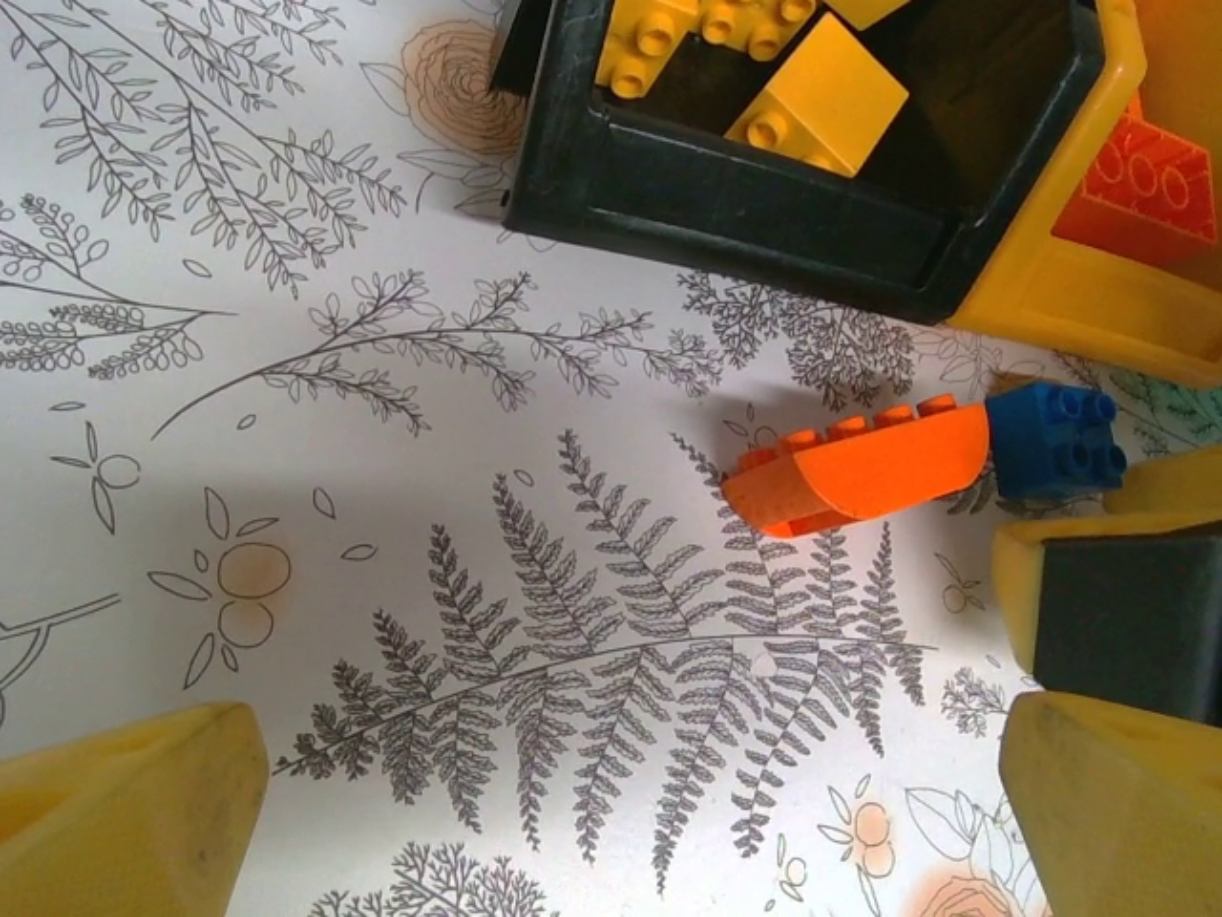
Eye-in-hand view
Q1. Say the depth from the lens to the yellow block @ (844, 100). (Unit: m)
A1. ~0.191 metres

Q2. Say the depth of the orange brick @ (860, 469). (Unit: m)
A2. ~0.169 metres

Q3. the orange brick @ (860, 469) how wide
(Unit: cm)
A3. ~2.4 centimetres

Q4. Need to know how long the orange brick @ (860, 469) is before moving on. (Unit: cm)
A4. ~6.7 centimetres

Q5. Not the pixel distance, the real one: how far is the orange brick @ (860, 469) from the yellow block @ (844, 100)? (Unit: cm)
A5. ~9.7 centimetres

